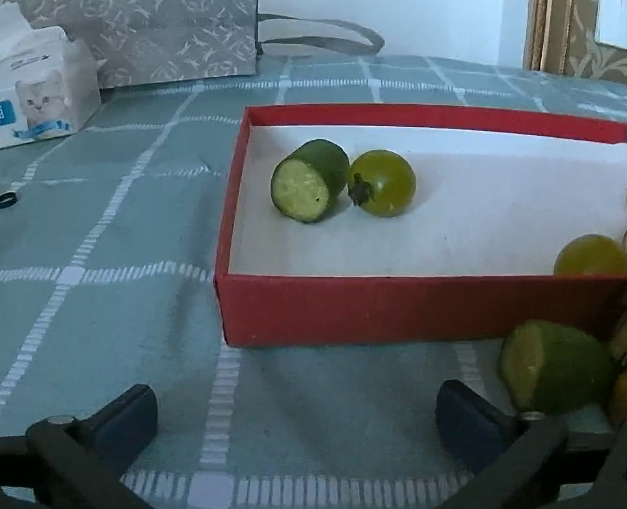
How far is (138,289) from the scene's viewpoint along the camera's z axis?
0.208 metres

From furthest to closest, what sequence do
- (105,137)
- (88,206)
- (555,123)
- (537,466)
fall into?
(105,137) > (555,123) > (88,206) > (537,466)

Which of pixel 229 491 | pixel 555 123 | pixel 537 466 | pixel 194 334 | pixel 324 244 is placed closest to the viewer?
pixel 537 466

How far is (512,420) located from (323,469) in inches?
2.41

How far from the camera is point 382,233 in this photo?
243mm

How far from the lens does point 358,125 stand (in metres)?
0.322

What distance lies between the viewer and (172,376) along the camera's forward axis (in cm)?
16.8

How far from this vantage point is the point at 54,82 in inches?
13.62

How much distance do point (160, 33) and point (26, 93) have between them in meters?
0.170

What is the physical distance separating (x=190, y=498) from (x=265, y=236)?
139 mm

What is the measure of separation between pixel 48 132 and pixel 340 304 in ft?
1.111

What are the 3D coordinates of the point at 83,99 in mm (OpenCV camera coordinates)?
(-207, -143, 392)

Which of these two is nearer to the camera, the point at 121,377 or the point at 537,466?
the point at 537,466

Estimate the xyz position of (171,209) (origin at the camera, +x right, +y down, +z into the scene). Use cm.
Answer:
(-8.0, -2.6, 26.7)

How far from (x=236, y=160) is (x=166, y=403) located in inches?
5.39

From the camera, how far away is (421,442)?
14.5 cm

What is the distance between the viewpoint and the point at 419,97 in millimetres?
453

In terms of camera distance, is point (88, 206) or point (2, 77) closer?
point (88, 206)

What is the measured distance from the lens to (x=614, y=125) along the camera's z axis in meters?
0.330

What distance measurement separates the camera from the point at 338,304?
166 mm

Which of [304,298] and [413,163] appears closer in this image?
[304,298]

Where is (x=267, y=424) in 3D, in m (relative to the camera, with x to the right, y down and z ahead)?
(-0.015, 0.055, 0.151)

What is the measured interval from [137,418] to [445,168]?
24.8 cm
